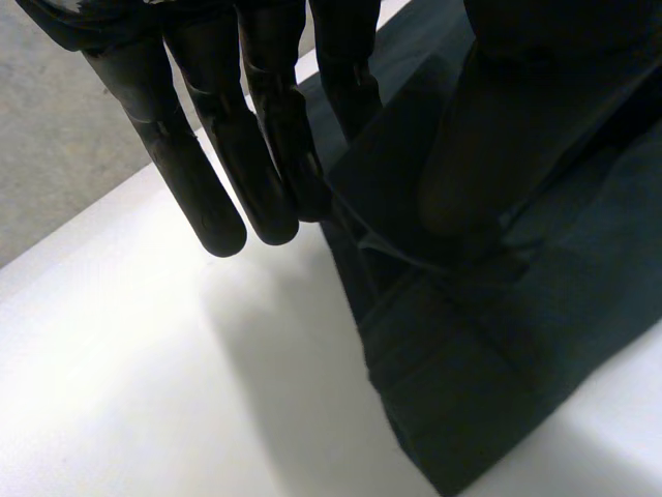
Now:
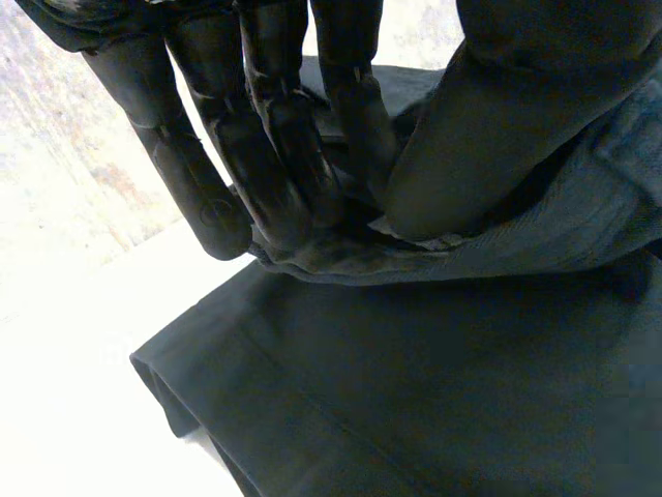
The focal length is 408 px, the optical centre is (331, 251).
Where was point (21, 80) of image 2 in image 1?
out of view
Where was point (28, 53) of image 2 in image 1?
out of view
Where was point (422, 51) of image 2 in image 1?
out of view
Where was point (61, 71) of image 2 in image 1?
out of view
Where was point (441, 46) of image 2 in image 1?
out of view
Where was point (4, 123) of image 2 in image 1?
out of view
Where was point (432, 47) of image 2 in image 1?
out of view
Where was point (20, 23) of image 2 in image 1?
out of view
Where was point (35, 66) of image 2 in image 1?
out of view
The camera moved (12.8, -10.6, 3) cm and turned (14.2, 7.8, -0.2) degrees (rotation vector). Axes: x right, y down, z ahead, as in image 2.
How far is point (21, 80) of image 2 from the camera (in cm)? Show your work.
In image 1: out of view, so can't triangulate
Depth ~ 50.2 cm
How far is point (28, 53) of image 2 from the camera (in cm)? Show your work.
In image 1: out of view, so can't triangulate
Depth ~ 50.3 cm
